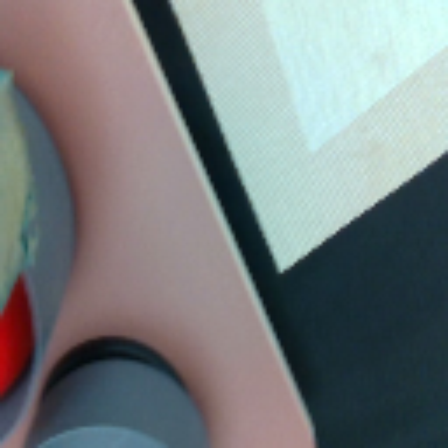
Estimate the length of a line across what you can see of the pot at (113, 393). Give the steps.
Real size ≈ 8.4 cm
Edge pixels: (47, 393), (187, 393)
Apparent size = 187 - 47 = 140 px
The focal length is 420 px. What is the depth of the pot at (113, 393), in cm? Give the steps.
Depth = focal length × real size / apparent size = 420 × 8.4 / 140 = 25.2 cm
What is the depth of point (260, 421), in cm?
28.5
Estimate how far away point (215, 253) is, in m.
0.255
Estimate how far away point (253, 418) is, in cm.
28.4
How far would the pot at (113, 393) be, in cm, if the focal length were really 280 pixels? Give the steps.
Depth = focal length × real size / apparent size = 280 × 8.4 / 140 = 16.8 cm
